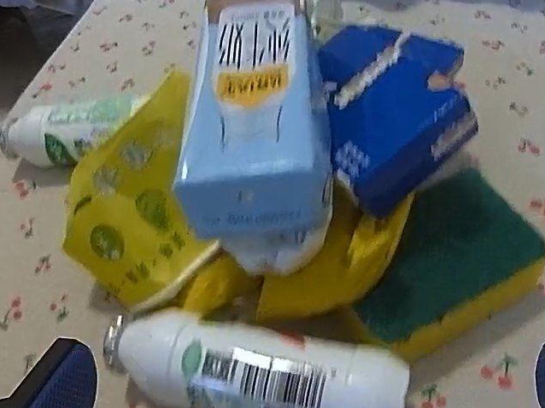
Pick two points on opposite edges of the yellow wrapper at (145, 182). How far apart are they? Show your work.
Physical size ≈ 6.8 cm
Edges: (104, 141), (214, 252)
Size in the image = √((214 - 104)² + (252 - 141)²) = 156 px
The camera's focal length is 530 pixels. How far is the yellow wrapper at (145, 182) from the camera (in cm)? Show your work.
Distance = focal length × physical size / size in the image = 530 × 6.8 / 156 = 23.1 cm
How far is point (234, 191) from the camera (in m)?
0.171
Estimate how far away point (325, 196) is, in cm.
17.8
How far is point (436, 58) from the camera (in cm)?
25.2
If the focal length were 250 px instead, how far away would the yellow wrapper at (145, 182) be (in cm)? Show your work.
Distance = focal length × physical size / size in the image = 250 × 6.8 / 156 = 10.9 cm
